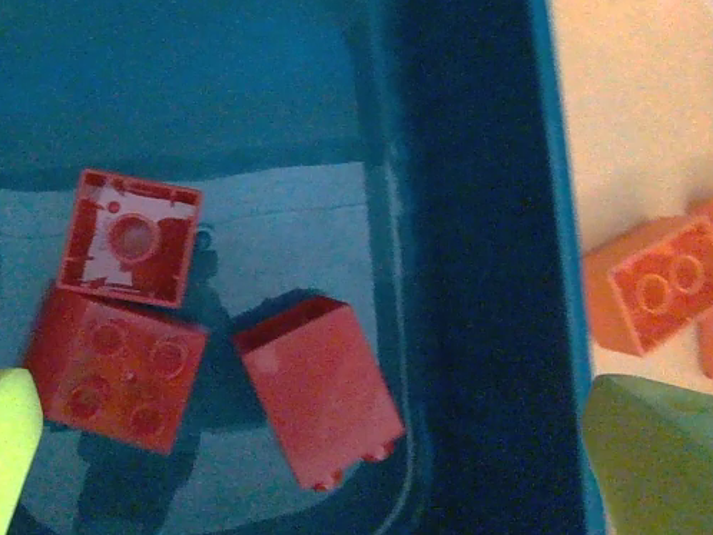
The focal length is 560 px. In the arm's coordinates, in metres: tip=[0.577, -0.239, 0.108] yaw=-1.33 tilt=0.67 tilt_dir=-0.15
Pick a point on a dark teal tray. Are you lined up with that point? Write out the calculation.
Dark teal tray: at (474, 69)
Spot straight below the gripper: (252, 357)
Error right in the picture ≈ 0.059 m
Error up in the picture ≈ 0.078 m
Picture right, in the arm's axes = (cos(yaw), sin(yaw)) = (cos(-1.33), sin(-1.33)) = (0.238, -0.971)
Picture up, in the arm's axes = (-sin(yaw), cos(yaw)) = (0.971, 0.238)
Move = error right * picture right + error up * picture up = 0.059 * (0.238, -0.971) + 0.078 * (0.971, 0.238) = (0.090, -0.039) m
Goal = tip + move = (0.577, -0.239) + (0.090, -0.039) = (0.667, -0.278) m
Distance to move = sqrt(0.090^2 + (-0.039)^2) = 0.098 m
Lined up (within 0.02 m)? 0.098 >= 0.02, so no
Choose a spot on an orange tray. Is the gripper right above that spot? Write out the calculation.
Orange tray: at (646, 69)
Spot straight below the gripper: (252, 357)
Error right in the picture ≈ 0.163 m
Error up in the picture ≈ 0.103 m
Picture right, in the arm's axes = (cos(yaw), sin(yaw)) = (cos(-1.33), sin(-1.33)) = (0.238, -0.971)
Picture up, in the arm's axes = (-sin(yaw), cos(yaw)) = (0.971, 0.238)
Move = error right * picture right + error up * picture up = 0.163 * (0.238, -0.971) + 0.103 * (0.971, 0.238) = (0.139, -0.134) m
Goal = tip + move = (0.577, -0.239) + (0.139, -0.134) = (0.716, -0.373) m
Distance to move = sqrt(0.139^2 + (-0.134)^2) = 0.193 m
Lined up (within 0.02 m)? 0.193 >= 0.02, so no
